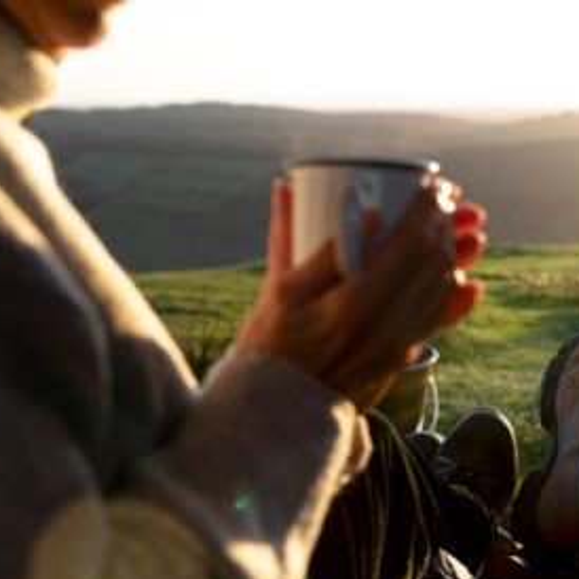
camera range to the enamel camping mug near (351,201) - 4.0 feet
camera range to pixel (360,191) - 4.0 feet
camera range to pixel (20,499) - 3.5 feet
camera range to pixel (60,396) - 3.6 feet
